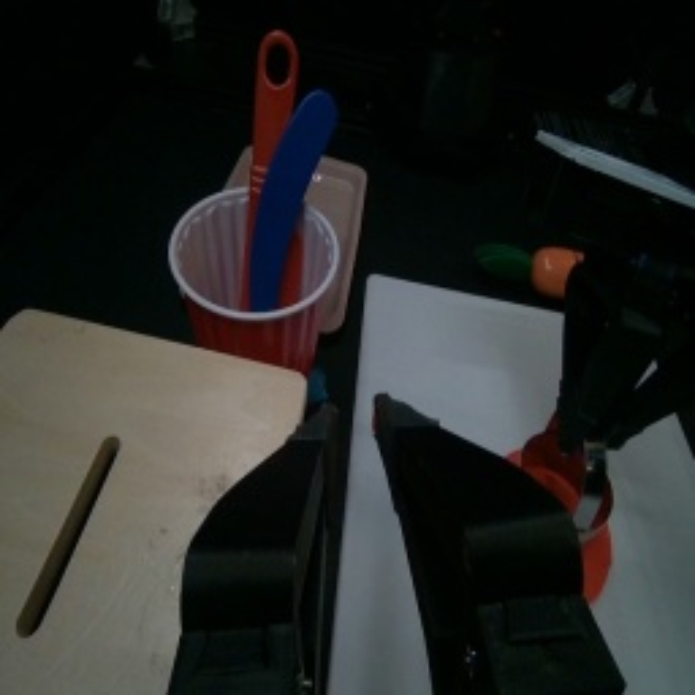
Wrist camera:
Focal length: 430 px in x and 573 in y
What distance is the spot at pixel x=471, y=541 from the camera at? A rough figure will do.
0.07 m

Compare the spot at pixel x=96, y=291 with the spot at pixel x=487, y=126: which one is closer to the camera?
The spot at pixel x=96, y=291

camera to the spot at pixel x=422, y=120 distance pls
A rough figure will do.
0.53 m

By how much does the camera's distance to the spot at pixel x=500, y=321 exceed its distance to the spot at pixel x=39, y=473? A rough figure will do.
0.23 m

What is the distance between the camera and the spot at pixel x=449, y=346? A rough figure will do.
0.36 m

